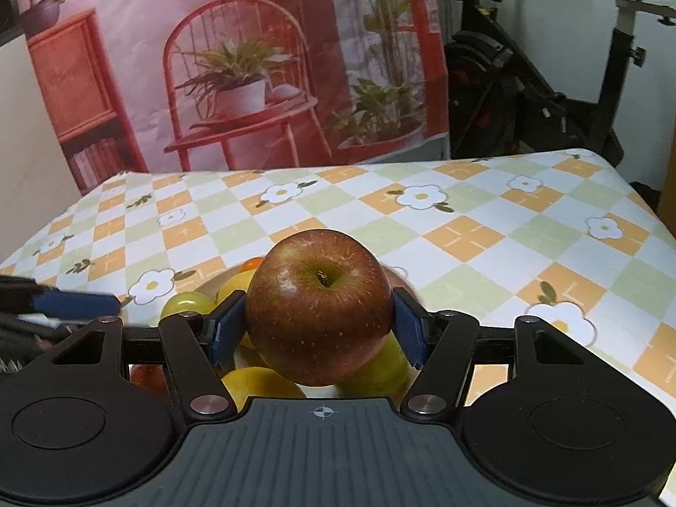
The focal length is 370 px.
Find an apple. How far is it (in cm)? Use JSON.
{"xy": [317, 302], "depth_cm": 11.9}
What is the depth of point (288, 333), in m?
0.117
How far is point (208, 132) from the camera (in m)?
0.971
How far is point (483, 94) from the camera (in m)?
1.156
